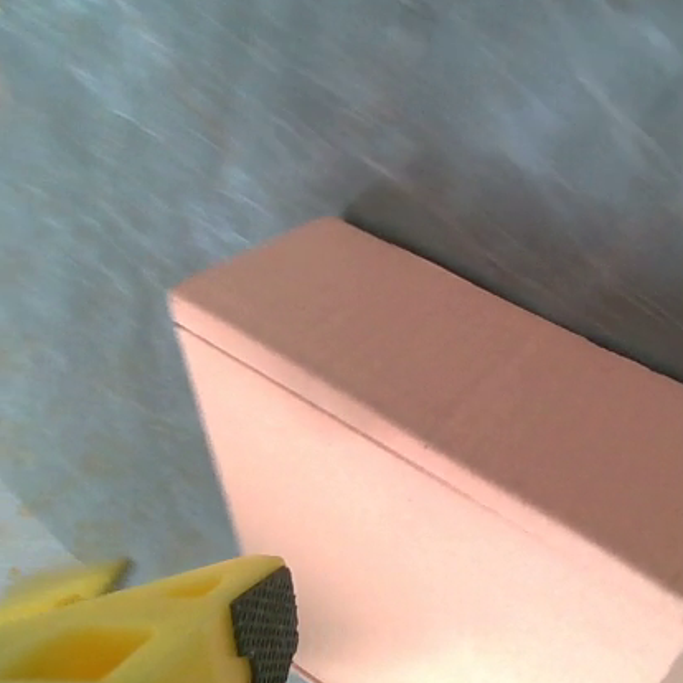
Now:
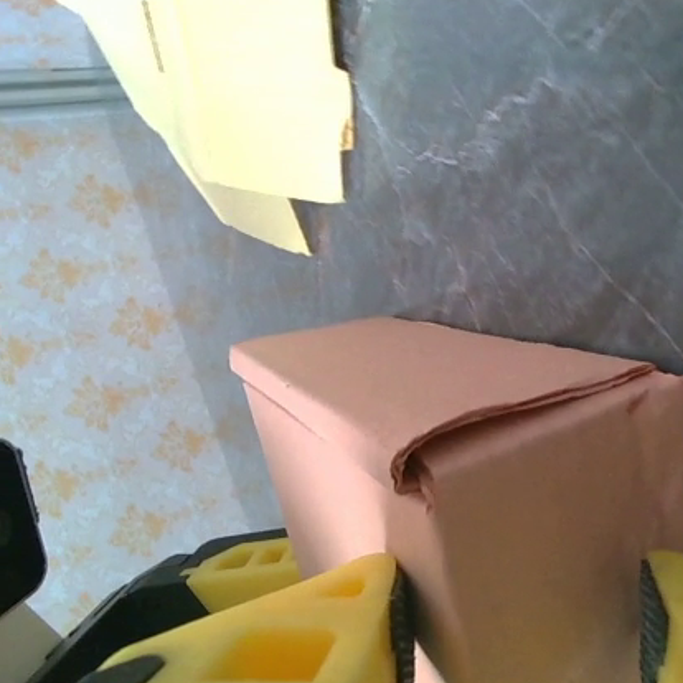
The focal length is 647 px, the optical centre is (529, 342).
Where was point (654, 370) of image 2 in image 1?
moved
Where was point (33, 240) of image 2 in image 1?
out of view
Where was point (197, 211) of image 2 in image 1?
out of view
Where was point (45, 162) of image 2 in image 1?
out of view
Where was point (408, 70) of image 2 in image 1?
out of view
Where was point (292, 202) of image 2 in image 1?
out of view
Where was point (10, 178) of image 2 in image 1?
out of view
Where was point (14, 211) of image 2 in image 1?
out of view
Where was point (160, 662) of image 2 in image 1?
on the gripper
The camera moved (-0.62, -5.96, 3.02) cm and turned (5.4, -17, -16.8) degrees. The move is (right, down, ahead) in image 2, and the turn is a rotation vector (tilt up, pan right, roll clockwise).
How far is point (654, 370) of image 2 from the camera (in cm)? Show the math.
In image 1: it moved, so can't triangulate
Depth by eye: about 9.3 cm
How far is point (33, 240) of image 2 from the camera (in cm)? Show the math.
In image 1: out of view, so can't triangulate
Depth by eye: about 67.1 cm
